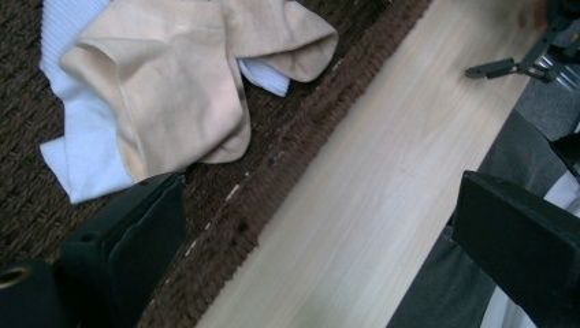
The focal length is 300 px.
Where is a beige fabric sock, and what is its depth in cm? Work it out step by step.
Pixel: (149, 56)
Endpoints: (102, 96), (236, 66)
Span in pixels = sqrt((236 - 102)^2 + (96 - 66)^2) = 137 px
True span: about 9.3 cm
Depth = focal length * true span / span in pixels = 300 * 9.3 / 137 = 20.4 cm
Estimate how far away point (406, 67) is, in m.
0.293
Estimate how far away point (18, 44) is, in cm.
21.7
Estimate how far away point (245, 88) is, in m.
0.251
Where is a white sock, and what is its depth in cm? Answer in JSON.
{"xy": [81, 155], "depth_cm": 21.0}
